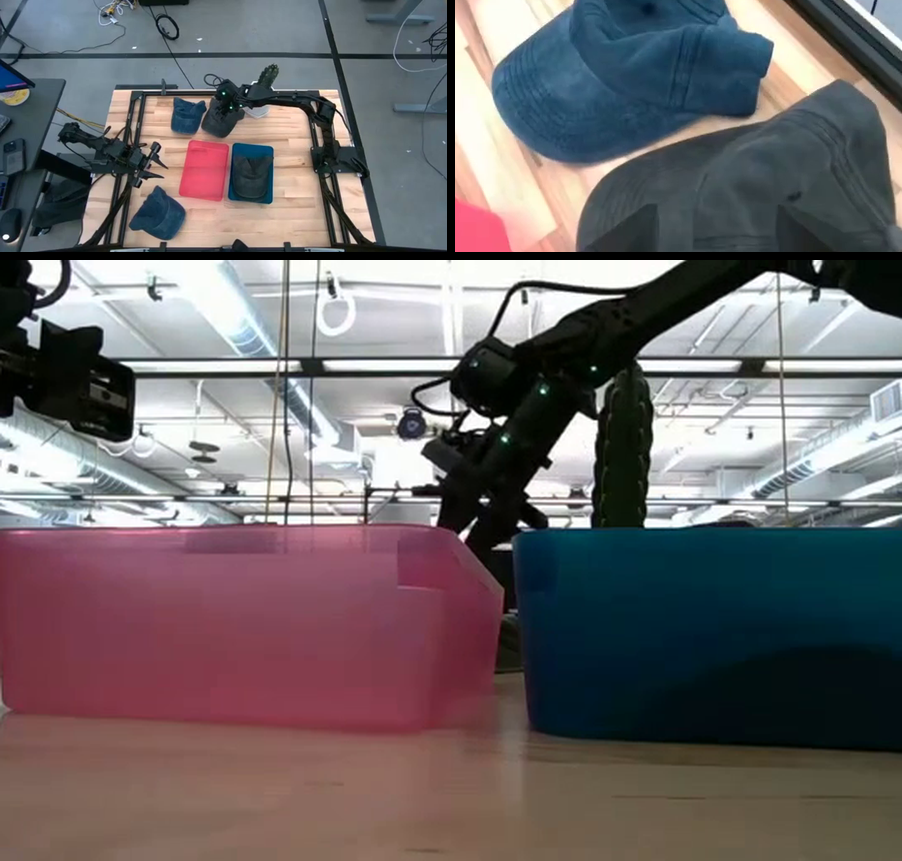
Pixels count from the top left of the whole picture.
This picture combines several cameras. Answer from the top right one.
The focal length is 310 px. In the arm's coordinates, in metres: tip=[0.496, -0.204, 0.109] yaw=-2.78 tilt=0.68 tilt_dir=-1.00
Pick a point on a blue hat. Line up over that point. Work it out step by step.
Blue hat: pixel (629, 70)
Where the gripper would land: (733, 239)
Error right in the image ≈ -0.060 m
Error up in the image ≈ 0.104 m
Image right, in the arm's axes = (cos(yaw), sin(yaw)) = (cos(-2.78), sin(-2.78)) = (-0.935, -0.354)
Image up, in the arm's axes = (-sin(yaw), cos(yaw)) = (0.354, -0.935)
Move = error right * image right + error up * image up = -0.060 * (-0.935, -0.354) + 0.104 * (0.354, -0.935) = (0.093, -0.076) m
Target = tip + move = (0.496, -0.204) + (0.093, -0.076) = (0.589, -0.280) m
Length of the move = sqrt(0.093^2 + (-0.076)^2) = 0.120 m
Lined up before moving (within 0.02 m)? 0.120 >= 0.02, so no
